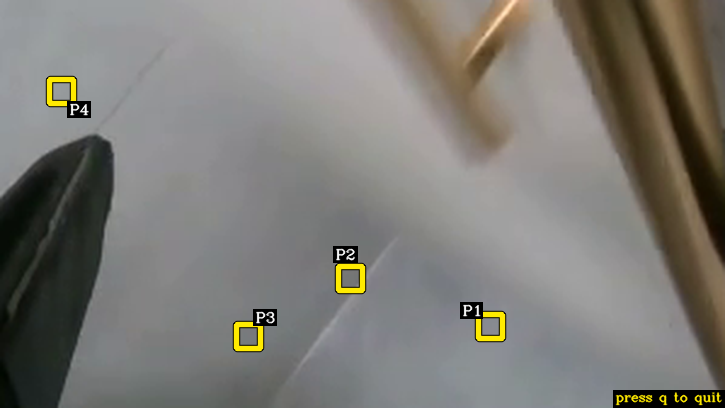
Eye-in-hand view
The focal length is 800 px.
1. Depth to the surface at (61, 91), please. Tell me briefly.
The distance from the camera to the surface at (61, 91) is 21.1 in.
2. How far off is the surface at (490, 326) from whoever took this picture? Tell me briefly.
From the lens, the surface at (490, 326) is about 31.7 in away.
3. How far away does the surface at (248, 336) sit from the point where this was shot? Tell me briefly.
In this image, the depth of the surface at (248, 336) is roughly 31.5 in.
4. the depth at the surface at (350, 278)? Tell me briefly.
The surface at (350, 278) has a depth from the camera of 33.6 in.
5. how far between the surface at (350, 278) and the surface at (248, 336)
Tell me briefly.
The straight-line distance between the surface at (350, 278) and the surface at (248, 336) is 5.0 in.
